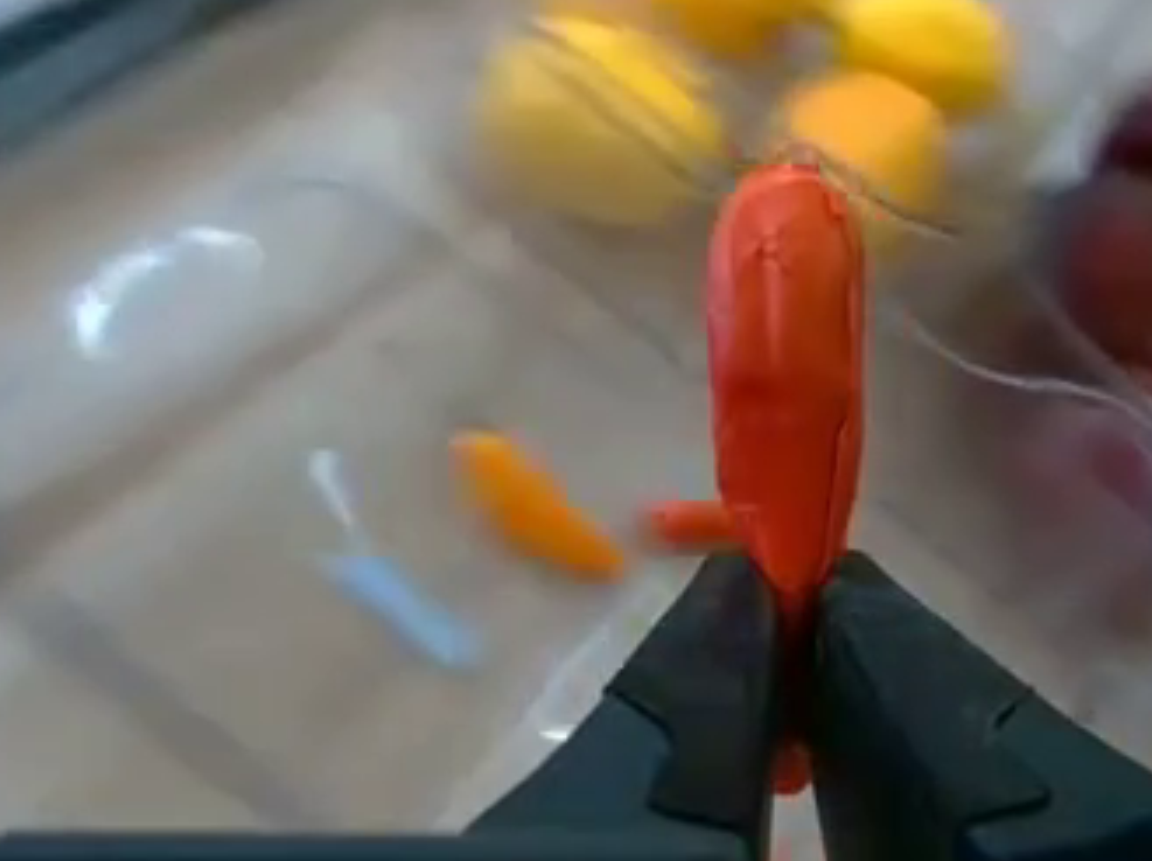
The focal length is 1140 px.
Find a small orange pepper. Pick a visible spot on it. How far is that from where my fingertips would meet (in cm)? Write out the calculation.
Where the fingertips would meet: at (792, 609), depth ≈ 11.0 cm
Small orange pepper: at (551, 530), depth ≈ 29.5 cm
Ahead = object depth - fingertip depth = 29.5 - 11.0 = 18.5 cm
Right of the fingertips ≈ -4.5 cm
Down from the fingertips ≈ 1.2 cm
Straight-line distance = √(ahead² + right² + down²) = √(18.5² + (-4.5)² + 1.2²) = 19.1 cm
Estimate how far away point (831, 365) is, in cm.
9.5
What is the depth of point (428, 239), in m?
0.325
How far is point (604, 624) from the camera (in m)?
0.295
